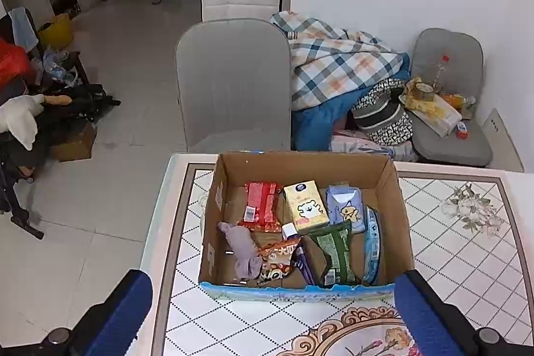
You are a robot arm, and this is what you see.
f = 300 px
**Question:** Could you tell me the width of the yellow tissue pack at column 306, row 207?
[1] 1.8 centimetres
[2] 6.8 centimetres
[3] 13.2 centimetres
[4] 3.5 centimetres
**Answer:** [2] 6.8 centimetres

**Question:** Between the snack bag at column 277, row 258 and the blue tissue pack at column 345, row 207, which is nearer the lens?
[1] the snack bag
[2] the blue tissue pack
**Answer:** [1] the snack bag

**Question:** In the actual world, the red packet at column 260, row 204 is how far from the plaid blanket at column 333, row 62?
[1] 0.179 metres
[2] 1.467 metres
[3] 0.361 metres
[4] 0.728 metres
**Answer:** [4] 0.728 metres

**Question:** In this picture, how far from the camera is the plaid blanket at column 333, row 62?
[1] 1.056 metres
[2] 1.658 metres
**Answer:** [1] 1.056 metres

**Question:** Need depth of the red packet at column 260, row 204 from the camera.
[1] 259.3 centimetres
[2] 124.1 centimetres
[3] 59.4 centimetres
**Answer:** [3] 59.4 centimetres

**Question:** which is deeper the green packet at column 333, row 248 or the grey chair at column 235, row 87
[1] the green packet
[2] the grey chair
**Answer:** [2] the grey chair

